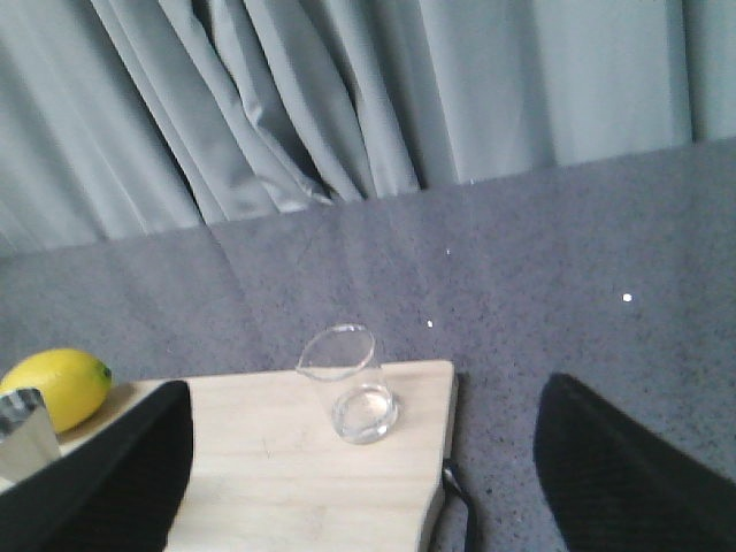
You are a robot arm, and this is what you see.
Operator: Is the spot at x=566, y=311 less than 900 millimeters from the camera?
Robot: Yes
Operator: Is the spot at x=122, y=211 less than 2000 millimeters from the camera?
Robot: Yes
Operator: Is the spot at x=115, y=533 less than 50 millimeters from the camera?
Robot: No
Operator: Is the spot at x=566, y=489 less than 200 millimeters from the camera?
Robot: Yes
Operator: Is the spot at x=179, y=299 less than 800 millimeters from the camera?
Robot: Yes
